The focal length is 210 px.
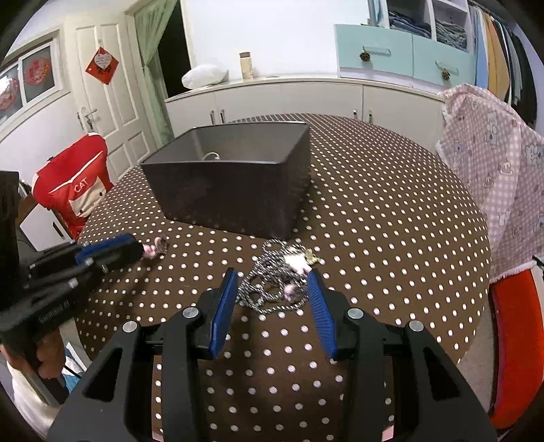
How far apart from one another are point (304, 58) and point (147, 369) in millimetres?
1490

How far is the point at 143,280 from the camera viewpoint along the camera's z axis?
147mm

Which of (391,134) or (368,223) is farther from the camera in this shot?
(391,134)

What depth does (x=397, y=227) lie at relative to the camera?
0.519 ft

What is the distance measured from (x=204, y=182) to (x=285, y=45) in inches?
55.34

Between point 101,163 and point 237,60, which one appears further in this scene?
point 237,60

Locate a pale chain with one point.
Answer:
[211, 156]

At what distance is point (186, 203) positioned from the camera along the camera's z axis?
173mm

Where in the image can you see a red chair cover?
[71,184]

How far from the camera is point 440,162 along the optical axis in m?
0.24

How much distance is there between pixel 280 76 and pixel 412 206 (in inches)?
47.94

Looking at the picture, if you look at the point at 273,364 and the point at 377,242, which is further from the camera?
the point at 377,242

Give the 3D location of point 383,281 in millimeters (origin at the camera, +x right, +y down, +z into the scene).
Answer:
(77, 41, 126)

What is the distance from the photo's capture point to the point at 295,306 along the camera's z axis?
0.12 m

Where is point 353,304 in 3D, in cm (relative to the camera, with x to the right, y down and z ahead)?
(5.1, 5.2, 11.8)

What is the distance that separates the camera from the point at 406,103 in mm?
663

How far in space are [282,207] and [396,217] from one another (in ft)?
0.36

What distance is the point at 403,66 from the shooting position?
613mm

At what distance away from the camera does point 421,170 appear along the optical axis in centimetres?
22.1
